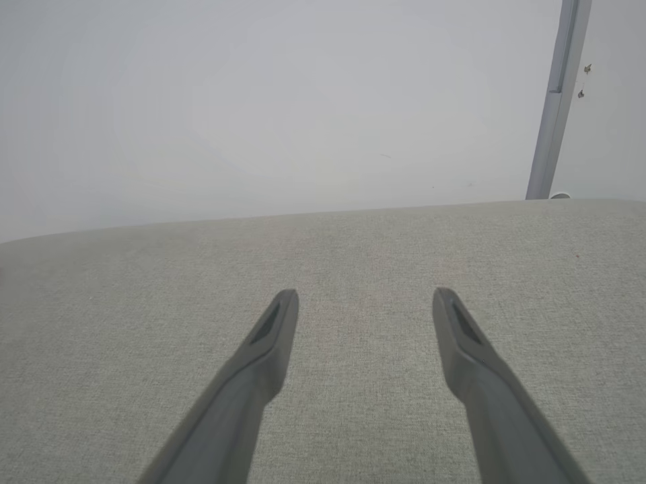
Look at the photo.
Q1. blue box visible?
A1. No

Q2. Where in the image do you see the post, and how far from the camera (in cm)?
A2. (557, 101), 51.9 cm

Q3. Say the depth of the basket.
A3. I'd need a view that shows the basket, and this one doesn't.

